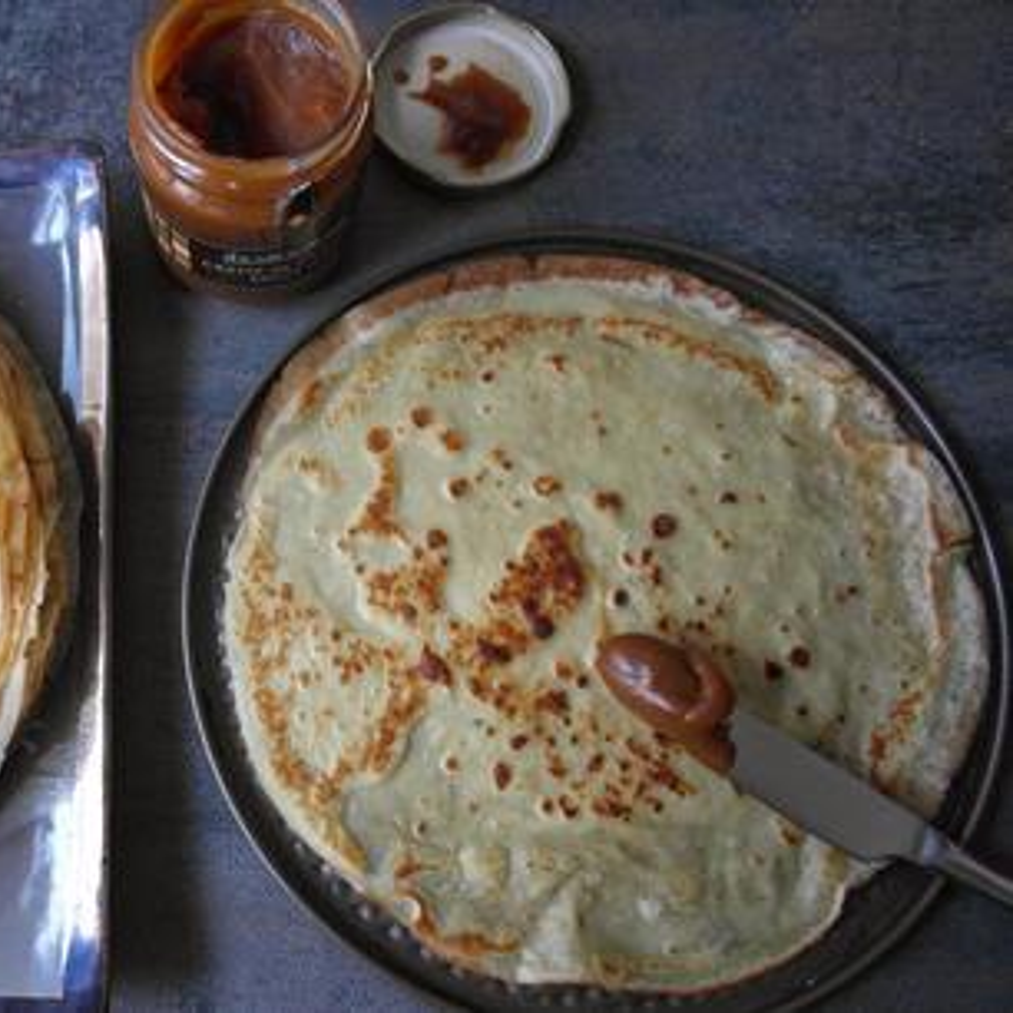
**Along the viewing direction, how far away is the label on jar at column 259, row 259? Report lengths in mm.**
I'd estimate 762 mm.

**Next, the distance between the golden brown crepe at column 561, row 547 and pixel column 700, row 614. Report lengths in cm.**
Just about 5.2 cm.

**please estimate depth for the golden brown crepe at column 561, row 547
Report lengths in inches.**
Somewhere near 28.6 in.

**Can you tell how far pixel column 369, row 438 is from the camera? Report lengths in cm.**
I'd say 75.2 cm.

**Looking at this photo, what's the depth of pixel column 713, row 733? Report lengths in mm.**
It's roughly 698 mm from the lens.

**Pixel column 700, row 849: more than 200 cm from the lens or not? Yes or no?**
no

